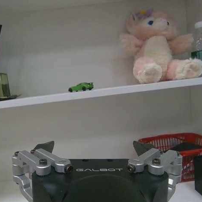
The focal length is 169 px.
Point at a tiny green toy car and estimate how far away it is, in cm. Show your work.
Pixel: (80, 87)
Edge pixels: (69, 88), (93, 85)
Span in the image = √((93 - 69)² + (88 - 85)²) = 24 px
Physical span ≈ 7.8 cm
Depth = focal length × physical span / span in the image = 169 × 7.8 / 24 = 54.9 cm
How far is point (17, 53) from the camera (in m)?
0.66
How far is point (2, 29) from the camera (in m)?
0.65
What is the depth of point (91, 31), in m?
0.66
